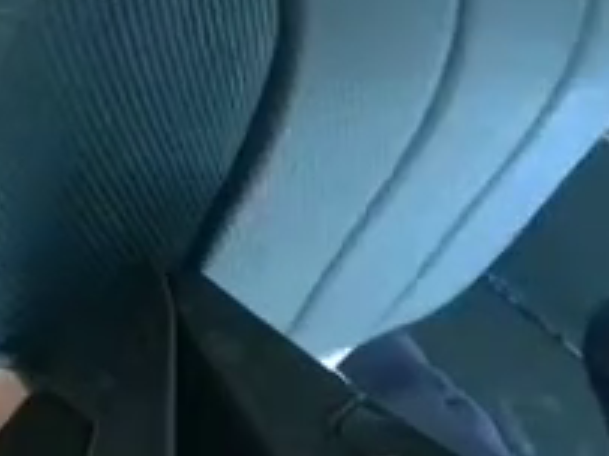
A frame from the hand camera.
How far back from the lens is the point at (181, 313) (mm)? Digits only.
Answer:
94
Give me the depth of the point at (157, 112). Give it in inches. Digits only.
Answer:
4.1
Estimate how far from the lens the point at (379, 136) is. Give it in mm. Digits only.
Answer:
132
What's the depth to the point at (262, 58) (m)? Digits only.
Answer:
0.109
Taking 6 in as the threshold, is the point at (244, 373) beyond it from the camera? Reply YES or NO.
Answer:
NO
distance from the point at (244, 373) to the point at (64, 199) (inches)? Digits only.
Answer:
1.3
